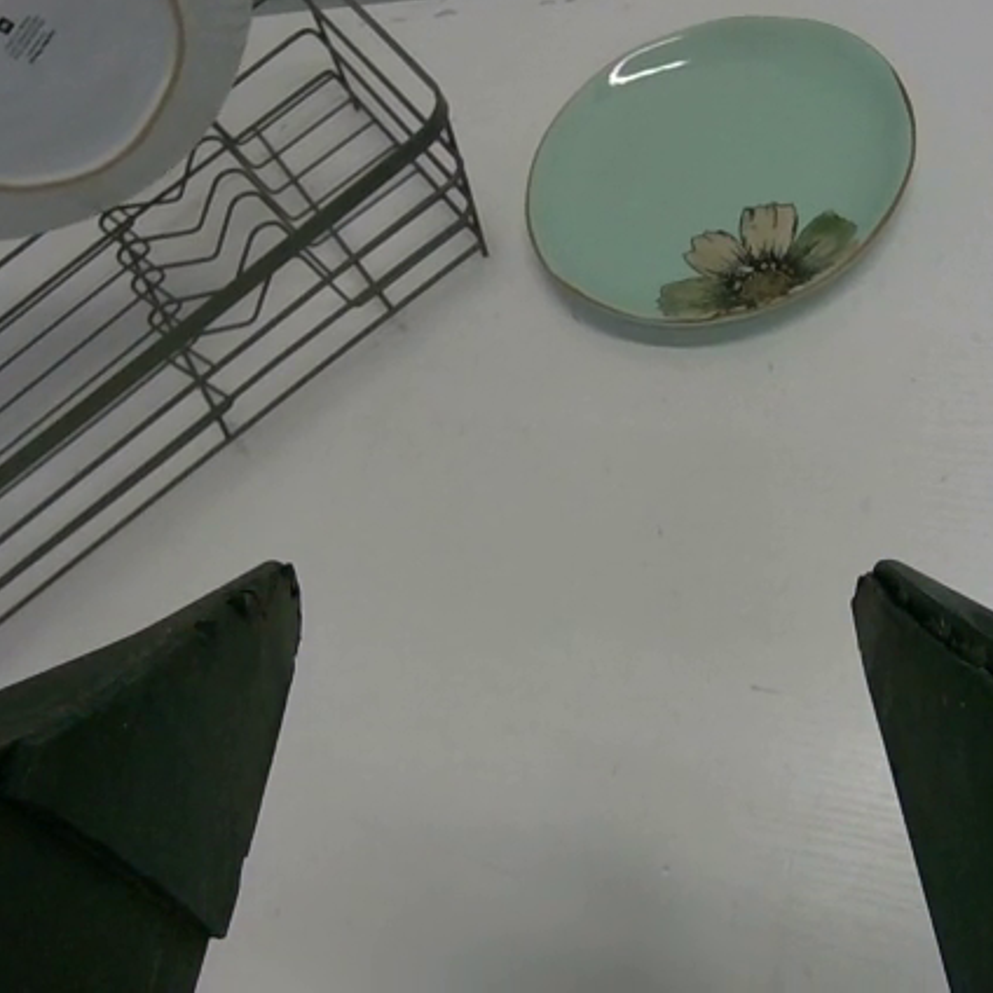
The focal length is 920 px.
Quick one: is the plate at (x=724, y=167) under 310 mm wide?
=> Yes.
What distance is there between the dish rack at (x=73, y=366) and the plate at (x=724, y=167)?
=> 403 mm.
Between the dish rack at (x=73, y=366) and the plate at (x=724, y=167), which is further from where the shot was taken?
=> The dish rack.
